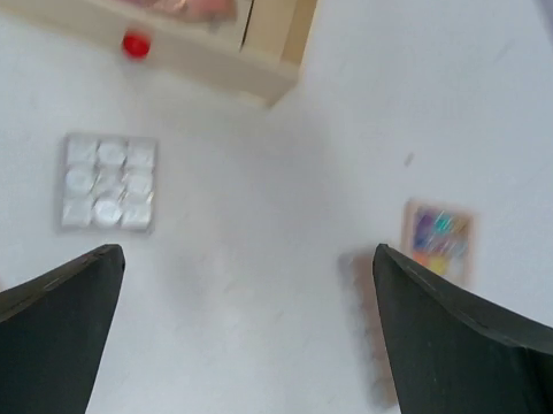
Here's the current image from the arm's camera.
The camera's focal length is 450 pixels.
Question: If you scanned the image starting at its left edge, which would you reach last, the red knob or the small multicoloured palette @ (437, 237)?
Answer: the small multicoloured palette

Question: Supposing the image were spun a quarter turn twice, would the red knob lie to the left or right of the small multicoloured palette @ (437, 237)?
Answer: right

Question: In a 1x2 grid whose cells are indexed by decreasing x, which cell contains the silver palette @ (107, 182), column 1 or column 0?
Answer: column 1

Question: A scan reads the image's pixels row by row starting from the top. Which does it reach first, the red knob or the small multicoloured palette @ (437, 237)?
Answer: the red knob

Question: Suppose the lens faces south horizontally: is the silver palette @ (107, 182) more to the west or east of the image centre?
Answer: east

